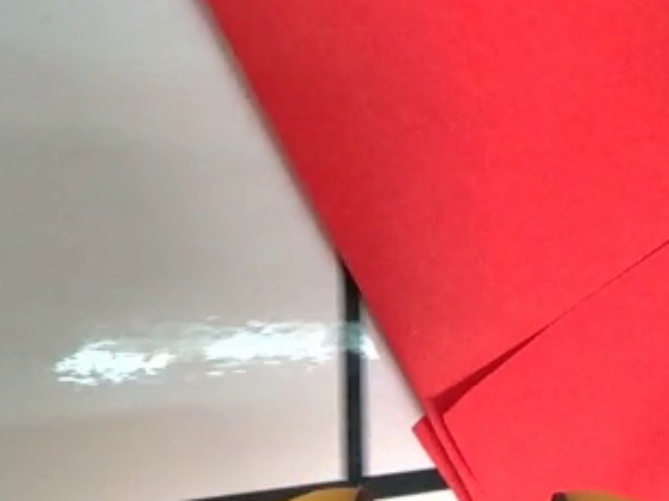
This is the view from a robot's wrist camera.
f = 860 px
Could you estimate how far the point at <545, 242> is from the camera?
The point at <545, 242> has a depth from the camera of 152 millimeters.
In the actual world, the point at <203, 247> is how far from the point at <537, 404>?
The real-world distance between the point at <203, 247> and the point at <537, 404> is approximately 65 millimeters.
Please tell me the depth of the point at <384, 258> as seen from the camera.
Looking through the camera, the point at <384, 258> is about 144 millimeters away.
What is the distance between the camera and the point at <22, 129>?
From the viewpoint of this photo, the point at <22, 129> is 127 millimeters away.
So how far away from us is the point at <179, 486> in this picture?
The camera depth at the point at <179, 486> is 133 millimeters.
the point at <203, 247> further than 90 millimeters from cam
yes
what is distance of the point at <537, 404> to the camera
The distance from the camera to the point at <537, 404> is 152 millimeters.
